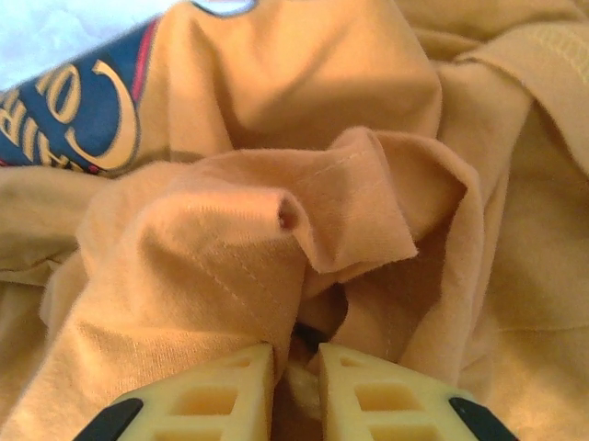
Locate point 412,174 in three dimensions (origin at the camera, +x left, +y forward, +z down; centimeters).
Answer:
(-3.0, 9.2, -1.3)

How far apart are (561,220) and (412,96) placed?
6.1 cm

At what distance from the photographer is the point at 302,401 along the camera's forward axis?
88 mm

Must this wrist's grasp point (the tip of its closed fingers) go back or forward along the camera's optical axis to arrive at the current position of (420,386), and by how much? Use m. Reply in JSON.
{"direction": "back", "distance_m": 0.025}

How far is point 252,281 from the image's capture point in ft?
0.266

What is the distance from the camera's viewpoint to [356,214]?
80 mm

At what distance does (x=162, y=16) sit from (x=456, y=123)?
9.5cm

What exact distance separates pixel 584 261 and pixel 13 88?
230 millimetres

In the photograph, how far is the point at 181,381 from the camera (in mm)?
70

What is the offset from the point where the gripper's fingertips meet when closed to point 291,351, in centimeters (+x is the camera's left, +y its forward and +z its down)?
(0.2, 0.1, -0.2)

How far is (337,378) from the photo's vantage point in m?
0.071

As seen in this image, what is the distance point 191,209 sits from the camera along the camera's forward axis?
73mm

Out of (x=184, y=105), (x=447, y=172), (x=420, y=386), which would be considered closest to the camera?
(x=420, y=386)

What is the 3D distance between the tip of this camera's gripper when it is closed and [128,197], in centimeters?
6.7

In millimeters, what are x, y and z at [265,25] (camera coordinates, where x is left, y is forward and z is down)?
(8, 104, -57)

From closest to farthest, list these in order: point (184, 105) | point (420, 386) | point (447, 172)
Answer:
1. point (420, 386)
2. point (447, 172)
3. point (184, 105)

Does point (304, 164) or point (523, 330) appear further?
point (523, 330)

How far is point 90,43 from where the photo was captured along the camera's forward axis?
0.695 feet

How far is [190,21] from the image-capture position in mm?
103

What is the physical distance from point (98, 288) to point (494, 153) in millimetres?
110

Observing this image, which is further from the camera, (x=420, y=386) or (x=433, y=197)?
(x=433, y=197)

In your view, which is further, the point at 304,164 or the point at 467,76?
the point at 467,76

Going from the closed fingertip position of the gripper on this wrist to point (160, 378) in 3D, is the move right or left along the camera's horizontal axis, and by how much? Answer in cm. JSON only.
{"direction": "left", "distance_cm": 3.1}

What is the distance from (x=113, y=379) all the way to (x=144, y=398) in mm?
23

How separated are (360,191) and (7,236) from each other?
163 mm

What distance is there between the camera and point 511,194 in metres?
0.116

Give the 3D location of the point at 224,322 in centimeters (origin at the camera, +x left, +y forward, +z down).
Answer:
(1.6, 8.2, 2.2)
